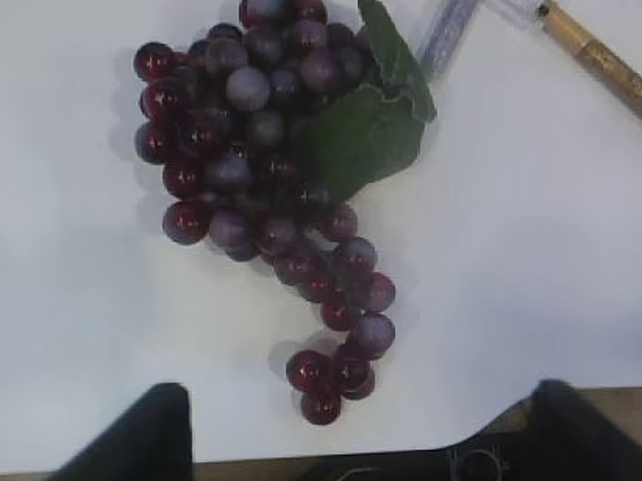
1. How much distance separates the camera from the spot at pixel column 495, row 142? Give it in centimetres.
39.1 centimeters
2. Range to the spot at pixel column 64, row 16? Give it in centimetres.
37.5 centimeters
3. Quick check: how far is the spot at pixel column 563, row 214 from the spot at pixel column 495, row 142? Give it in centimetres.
5.0 centimeters
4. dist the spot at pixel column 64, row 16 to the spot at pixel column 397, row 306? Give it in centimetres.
21.3 centimeters
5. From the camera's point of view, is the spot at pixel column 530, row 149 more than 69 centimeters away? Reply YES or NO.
NO
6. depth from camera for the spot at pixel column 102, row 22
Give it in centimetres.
37.7 centimeters
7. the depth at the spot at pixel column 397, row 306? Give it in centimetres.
36.9 centimeters
